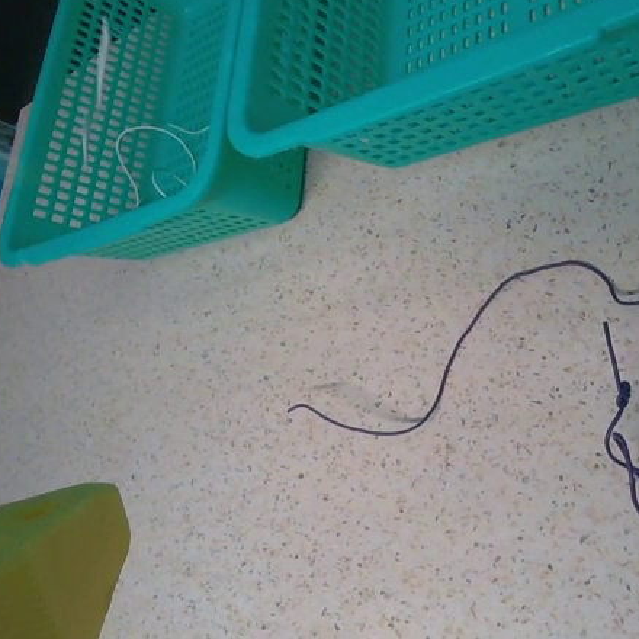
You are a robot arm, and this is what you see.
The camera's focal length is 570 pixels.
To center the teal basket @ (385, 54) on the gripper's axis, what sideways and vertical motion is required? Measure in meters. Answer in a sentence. It's 0.012 m to the left and 0.050 m up in the gripper's frame.
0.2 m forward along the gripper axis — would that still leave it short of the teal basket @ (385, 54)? yes
